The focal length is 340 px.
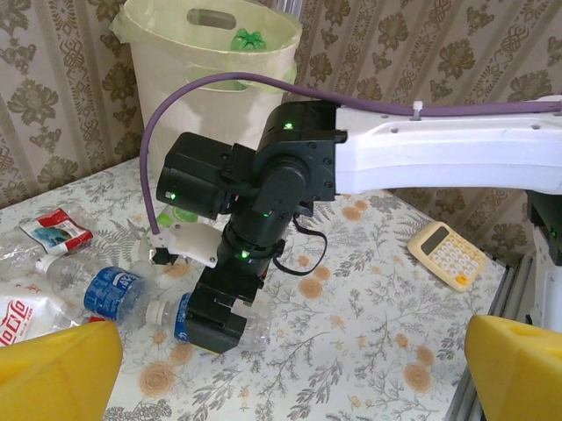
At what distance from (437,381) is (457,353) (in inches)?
2.59

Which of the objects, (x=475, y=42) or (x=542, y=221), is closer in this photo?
(x=542, y=221)

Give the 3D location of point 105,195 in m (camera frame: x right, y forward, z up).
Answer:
(-0.324, 0.619, 0.029)

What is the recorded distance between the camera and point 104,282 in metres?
0.439

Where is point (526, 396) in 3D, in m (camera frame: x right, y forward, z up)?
(0.050, 0.070, -0.039)

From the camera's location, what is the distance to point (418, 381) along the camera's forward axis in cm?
48.9

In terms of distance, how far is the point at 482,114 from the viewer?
24.7cm

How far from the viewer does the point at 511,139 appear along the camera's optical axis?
234mm

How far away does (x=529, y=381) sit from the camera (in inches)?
2.72

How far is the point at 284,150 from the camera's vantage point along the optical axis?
0.255 metres

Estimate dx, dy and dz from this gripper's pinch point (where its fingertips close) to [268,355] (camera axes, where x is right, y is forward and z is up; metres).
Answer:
(-0.024, 0.380, -0.167)

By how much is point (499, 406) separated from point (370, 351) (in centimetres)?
46.5

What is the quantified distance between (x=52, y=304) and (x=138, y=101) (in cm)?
39.9

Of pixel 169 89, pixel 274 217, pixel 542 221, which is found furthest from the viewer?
pixel 169 89

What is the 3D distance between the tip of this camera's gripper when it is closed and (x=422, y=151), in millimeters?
200

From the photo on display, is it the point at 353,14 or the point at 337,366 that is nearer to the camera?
the point at 337,366

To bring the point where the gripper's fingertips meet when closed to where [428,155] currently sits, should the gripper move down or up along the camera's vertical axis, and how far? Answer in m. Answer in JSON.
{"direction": "up", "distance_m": 0.075}

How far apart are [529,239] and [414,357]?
0.408 metres

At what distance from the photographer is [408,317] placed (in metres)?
0.563

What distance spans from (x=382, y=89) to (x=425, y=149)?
579 mm

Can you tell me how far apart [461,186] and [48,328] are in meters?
0.478

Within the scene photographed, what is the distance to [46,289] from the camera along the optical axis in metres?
0.442

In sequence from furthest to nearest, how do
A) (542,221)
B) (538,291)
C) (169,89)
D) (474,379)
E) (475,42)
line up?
(475,42), (169,89), (538,291), (542,221), (474,379)

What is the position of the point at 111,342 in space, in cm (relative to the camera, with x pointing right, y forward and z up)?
(-4.7, 9.1, -3.5)

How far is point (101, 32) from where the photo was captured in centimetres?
52.9

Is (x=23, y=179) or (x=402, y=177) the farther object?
(x=23, y=179)

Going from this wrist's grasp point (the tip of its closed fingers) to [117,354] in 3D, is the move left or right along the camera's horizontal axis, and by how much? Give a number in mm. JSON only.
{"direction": "left", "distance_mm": 48}
